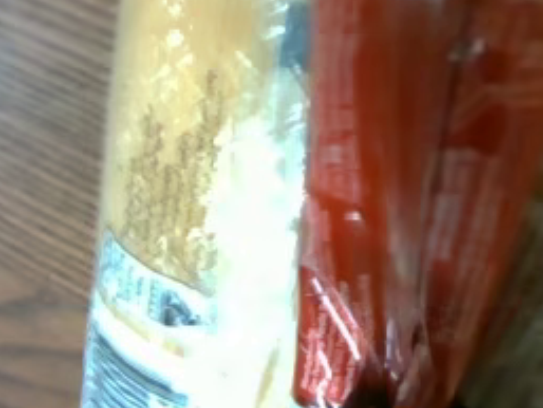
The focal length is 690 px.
camera depth of the surface at x=258, y=307 (centimetres) = 9.7
the surface at x=531, y=108 range from camera (centimetres) = 7.2
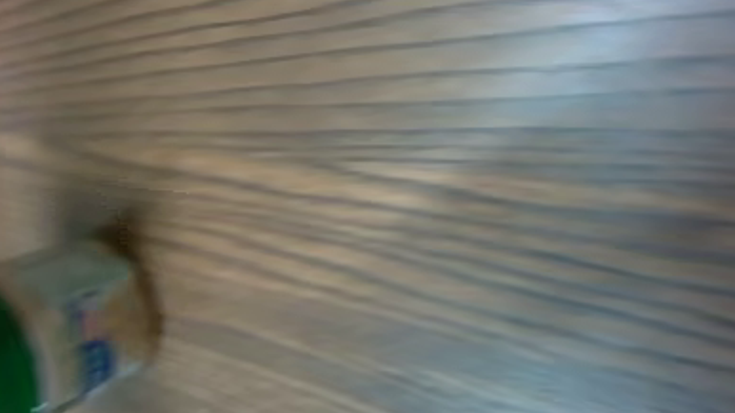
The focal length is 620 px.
camera depth of the surface at x=103, y=183 (centimetres) = 25.9
the surface at x=248, y=187 range from camera (centimetres) = 22.5
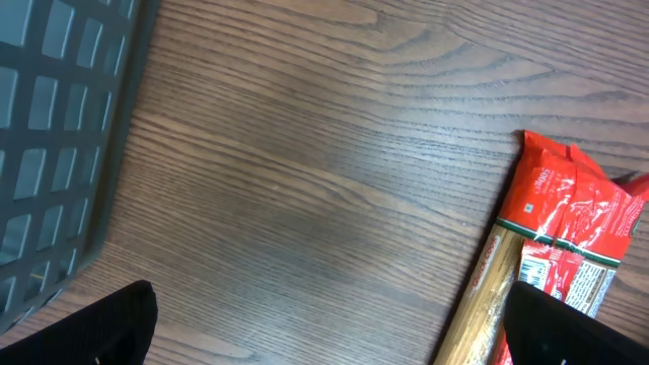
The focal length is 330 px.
camera depth of the surface at x=44, y=214 (centimetres) = 18.5
the surface at x=306, y=145 range from camera (centimetres) = 25.3
